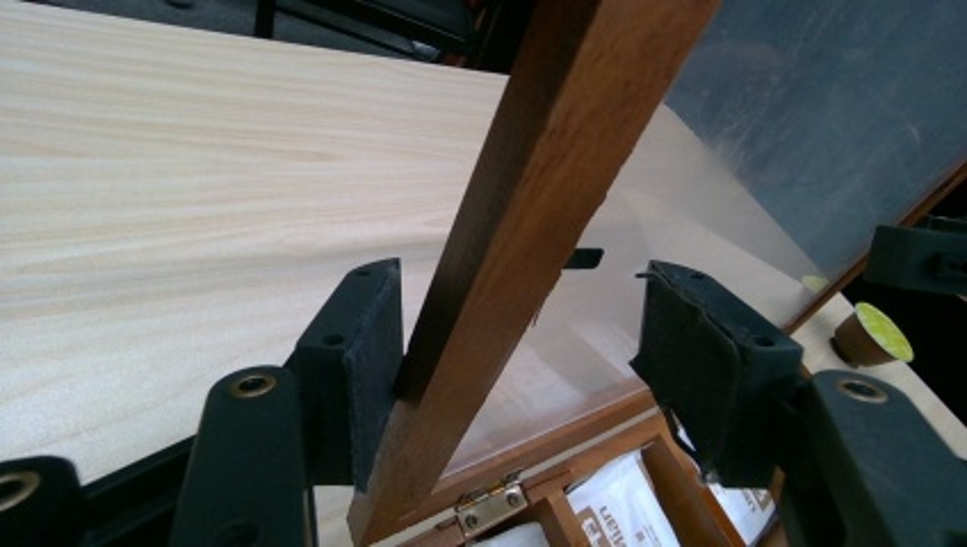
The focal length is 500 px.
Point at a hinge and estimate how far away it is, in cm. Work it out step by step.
Pixel: (489, 507)
Edge pixels: (459, 521), (521, 490)
Size in pixels = sqrt((521 - 459)**2 + (521 - 490)**2) = 69 px
Real size ~ 2.2 cm
Distance = focal length * real size / size in pixels = 500 * 2.2 / 69 = 15.9 cm
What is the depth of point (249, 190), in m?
0.25
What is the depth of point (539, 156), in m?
0.06
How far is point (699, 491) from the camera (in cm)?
18.9
